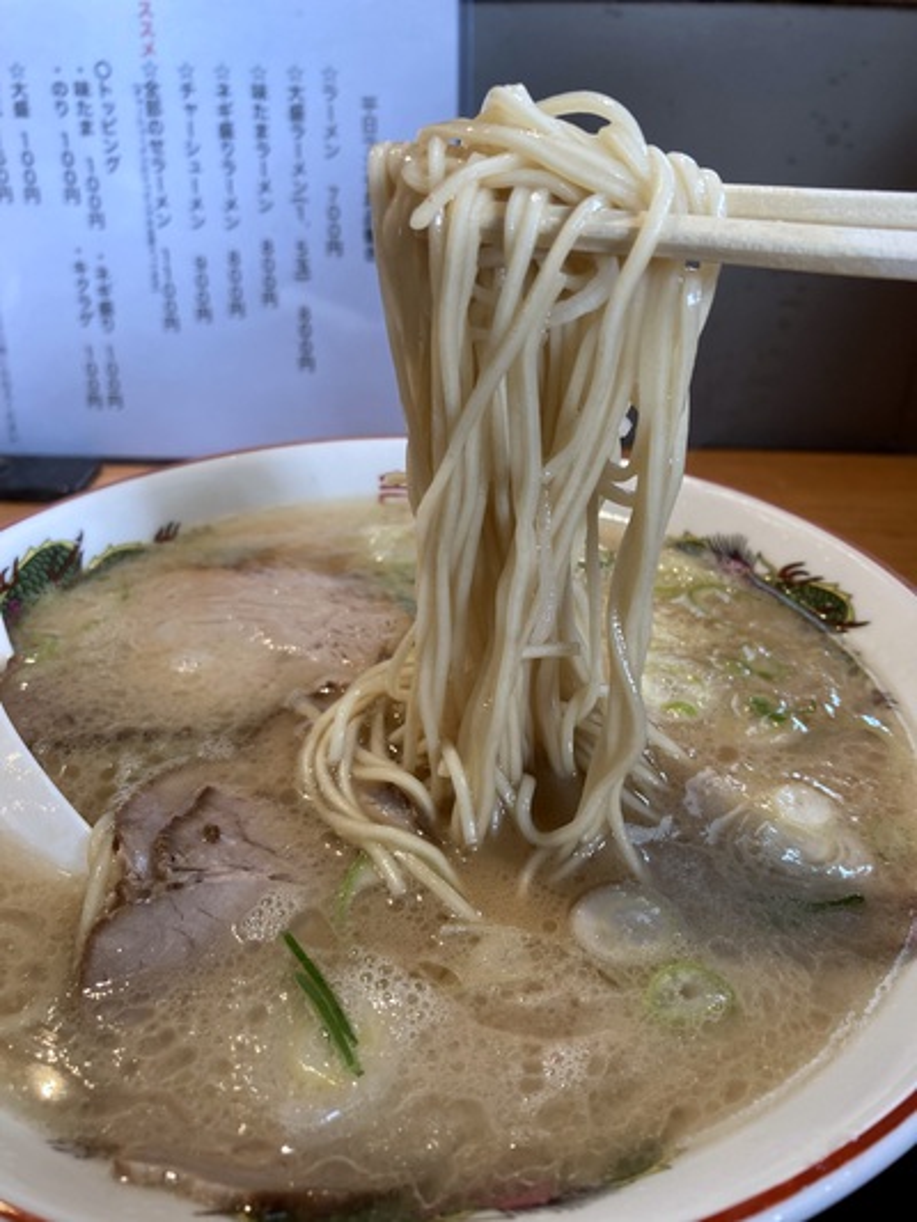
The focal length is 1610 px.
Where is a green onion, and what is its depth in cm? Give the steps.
Pixel: (326, 1005)
Endpoints: (285, 931), (358, 1076)
Size in the image = sqrt((358 - 285)^2 + (1076 - 931)^2) = 162 px
Actual size: about 2.8 cm
Depth = focal length * actual size / size in the image = 1610 * 2.8 / 162 = 27.8 cm
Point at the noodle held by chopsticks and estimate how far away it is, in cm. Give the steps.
Pixel: (521, 480)
Endpoints: (459, 906), (569, 95)
Size in the image = sqrt((569 - 459)^2 + (906 - 95)^2) = 818 px
Actual size: about 14.5 cm
Depth = focal length * actual size / size in the image = 1610 * 14.5 / 818 = 28.5 cm
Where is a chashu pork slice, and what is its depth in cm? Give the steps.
Pixel: (184, 881)
Endpoints: (88, 1000), (253, 796)
Size in the image = sqrt((253 - 88)^2 + (1000 - 796)^2) = 262 px
Actual size: about 4.8 cm
Depth = focal length * actual size / size in the image = 1610 * 4.8 / 262 = 29.5 cm
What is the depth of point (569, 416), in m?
0.280
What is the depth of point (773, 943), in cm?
29.4
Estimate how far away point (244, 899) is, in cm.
29.4
